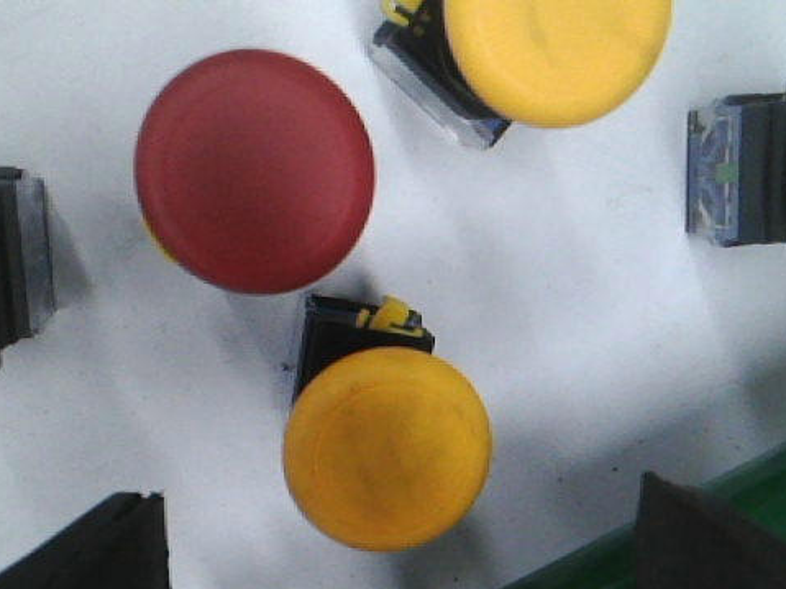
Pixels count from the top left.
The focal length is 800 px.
### Which side of the red button seen at (253, 159) needs a block so the yellow button seen at (388, 442) can't slide sideways into it, right or left, from the camera's view?
right

### Which appears later when sweeping across the photo from right to left, the yellow button seen at (388, 442) or the red button seen at (253, 159)?
the red button

